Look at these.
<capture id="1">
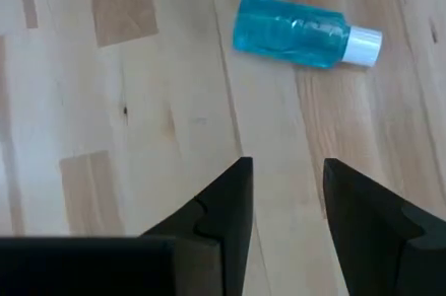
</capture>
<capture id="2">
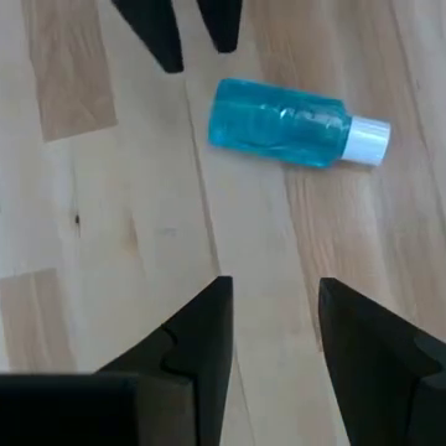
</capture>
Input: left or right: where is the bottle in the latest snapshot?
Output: right
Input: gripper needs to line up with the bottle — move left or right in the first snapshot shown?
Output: right
